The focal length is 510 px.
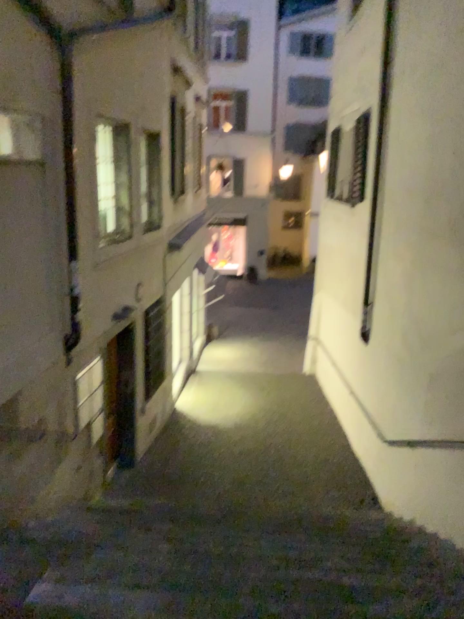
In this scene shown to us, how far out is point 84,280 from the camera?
4770 millimetres

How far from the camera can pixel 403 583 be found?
2672 millimetres

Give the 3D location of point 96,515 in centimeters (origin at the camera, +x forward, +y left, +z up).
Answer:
(428, 112, -177)

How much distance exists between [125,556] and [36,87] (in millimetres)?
3328

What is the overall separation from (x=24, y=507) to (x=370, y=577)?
8.92 feet

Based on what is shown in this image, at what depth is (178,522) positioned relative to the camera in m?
4.09

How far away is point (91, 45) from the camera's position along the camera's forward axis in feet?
14.7

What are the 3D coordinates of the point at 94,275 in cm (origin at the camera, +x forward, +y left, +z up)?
(495, 131, 26)

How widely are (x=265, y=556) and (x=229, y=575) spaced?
52 cm

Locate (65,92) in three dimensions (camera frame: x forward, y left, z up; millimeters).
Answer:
(4273, 1376, 1749)

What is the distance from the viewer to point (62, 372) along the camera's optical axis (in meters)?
4.64

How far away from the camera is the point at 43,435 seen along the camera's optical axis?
438 cm

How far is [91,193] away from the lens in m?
4.68

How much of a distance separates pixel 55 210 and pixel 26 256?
0.63 meters

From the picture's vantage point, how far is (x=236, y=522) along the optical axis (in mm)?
4211

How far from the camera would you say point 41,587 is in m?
2.24
